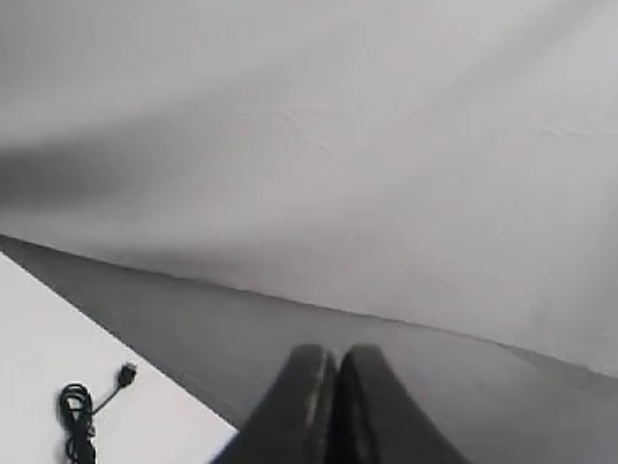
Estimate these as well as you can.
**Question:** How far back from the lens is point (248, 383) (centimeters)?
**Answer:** 103.5 cm

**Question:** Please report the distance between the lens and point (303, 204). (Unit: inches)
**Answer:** 37.1 in

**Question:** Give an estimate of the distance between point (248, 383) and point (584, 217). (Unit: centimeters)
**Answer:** 47.2 cm

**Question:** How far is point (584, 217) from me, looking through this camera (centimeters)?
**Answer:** 81.9 cm

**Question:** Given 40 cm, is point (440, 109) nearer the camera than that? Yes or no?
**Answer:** no

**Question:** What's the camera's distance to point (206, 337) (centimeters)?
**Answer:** 104.5 cm

